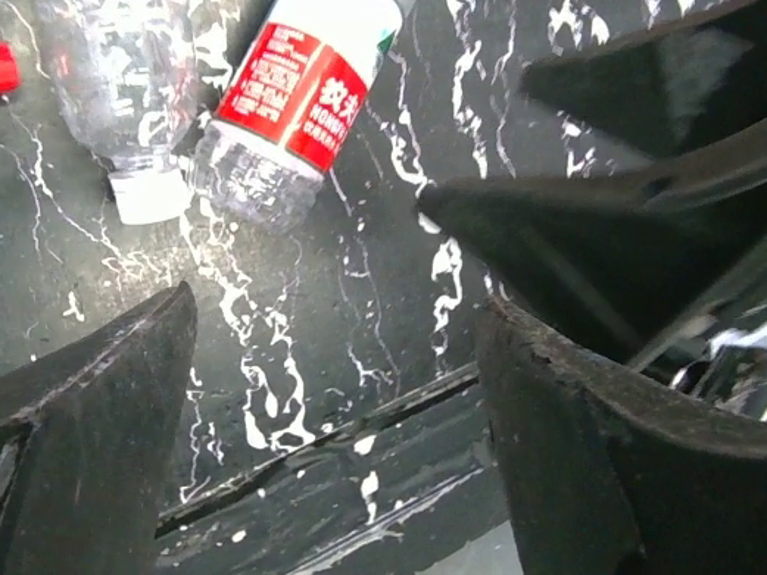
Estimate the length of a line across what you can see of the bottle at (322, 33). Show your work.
Actual span ~ 5.7 cm
Edges: (273, 9), (381, 63)
Span in pixels = sqrt((381 - 273)**2 + (63 - 9)**2) = 121 px
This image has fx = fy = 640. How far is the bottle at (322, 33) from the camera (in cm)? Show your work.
Depth = focal length * actual span / span in pixels = 640 * 5.7 / 121 = 30.1 cm
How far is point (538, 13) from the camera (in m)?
0.418
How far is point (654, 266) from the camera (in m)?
0.155
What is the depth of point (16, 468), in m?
0.073
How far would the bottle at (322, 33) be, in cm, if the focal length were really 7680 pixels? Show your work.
Depth = focal length * actual span / span in pixels = 7680 * 5.7 / 121 = 361.8 cm
